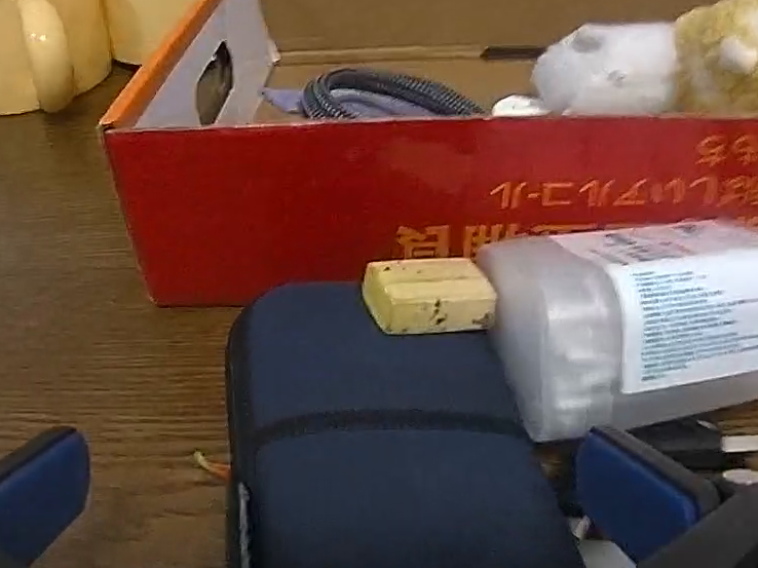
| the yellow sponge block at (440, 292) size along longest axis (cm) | 3.5 |
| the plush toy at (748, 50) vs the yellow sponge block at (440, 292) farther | plush toy |
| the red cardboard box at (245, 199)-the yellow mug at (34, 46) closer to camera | red cardboard box |
